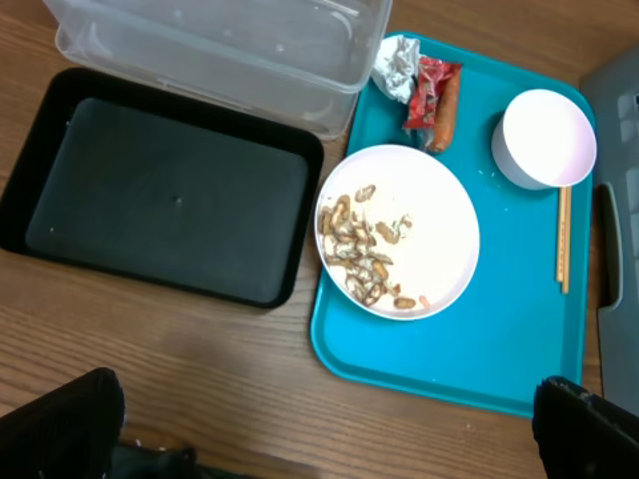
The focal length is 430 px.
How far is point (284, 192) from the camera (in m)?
0.465
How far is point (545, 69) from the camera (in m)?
0.571
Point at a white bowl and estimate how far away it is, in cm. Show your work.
Pixel: (422, 192)
Edges: (334, 169), (459, 295)
Span in pixels = √((459 − 334)² + (295 − 169)²) = 177 px
Actual span ≈ 18.5 cm
Depth = focal length × actual span / span in pixels = 430 × 18.5 / 177 = 44.9 cm
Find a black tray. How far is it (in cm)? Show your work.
Pixel: (161, 186)
Edges: (137, 276), (179, 96)
Span in pixels = √((179 − 137)² + (276 − 96)²) = 185 px
Actual span ≈ 18.9 cm
Depth = focal length × actual span / span in pixels = 430 × 18.9 / 185 = 43.9 cm
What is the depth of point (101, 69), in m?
0.455
